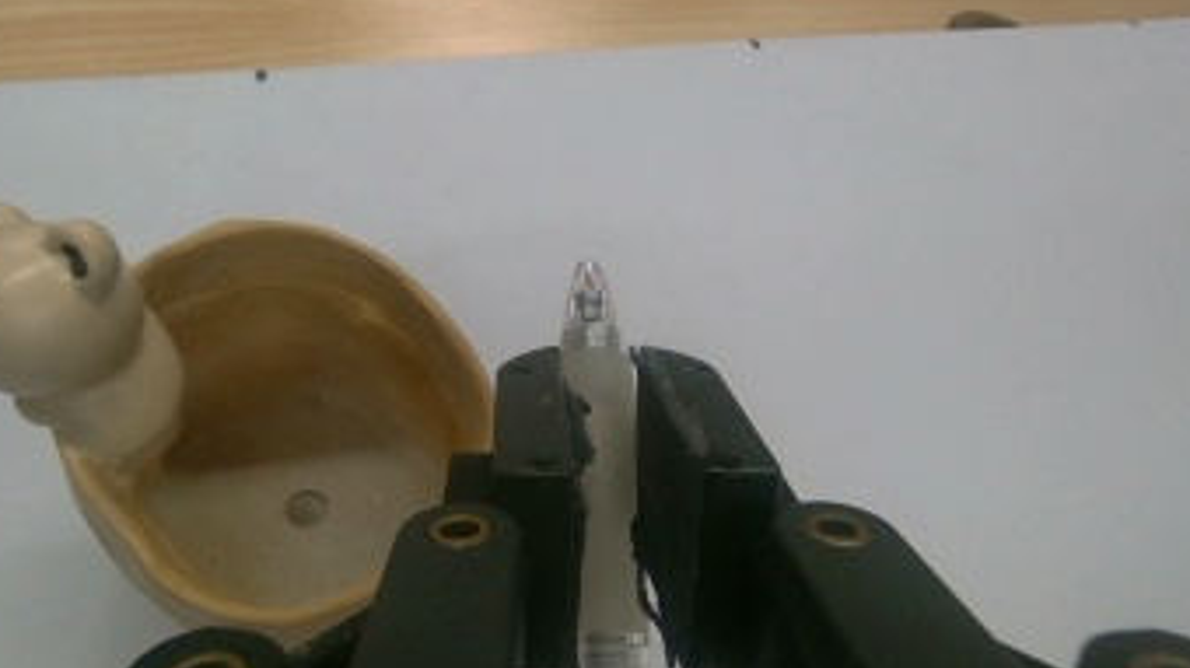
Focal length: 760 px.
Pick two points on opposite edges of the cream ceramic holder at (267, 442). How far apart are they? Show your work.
Actual span ≈ 6.3 cm
Opposite edges: (76, 499), (341, 234)
Span in the image = √((341 - 76)² + (499 - 234)²) = 375 px
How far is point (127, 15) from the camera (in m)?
0.32
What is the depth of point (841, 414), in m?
0.23
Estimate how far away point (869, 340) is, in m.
0.25
